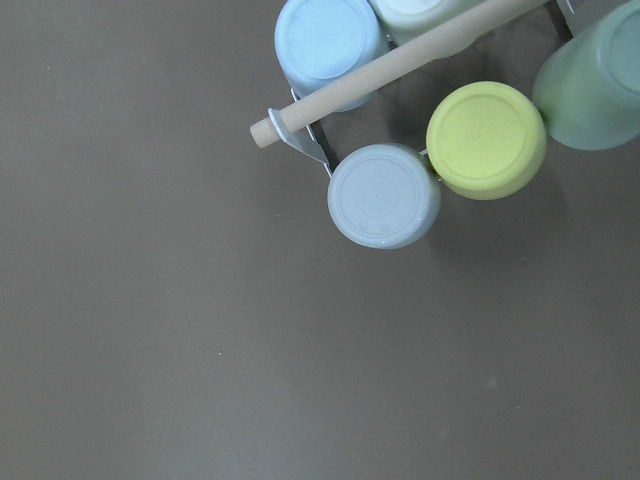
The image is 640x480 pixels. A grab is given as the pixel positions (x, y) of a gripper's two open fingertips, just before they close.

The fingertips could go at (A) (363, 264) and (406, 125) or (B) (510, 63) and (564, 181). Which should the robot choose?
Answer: A

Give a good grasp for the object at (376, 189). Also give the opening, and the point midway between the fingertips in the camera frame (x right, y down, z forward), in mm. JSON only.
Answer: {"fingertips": [[403, 122], [458, 229]], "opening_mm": 72, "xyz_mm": [66, -40, 278]}

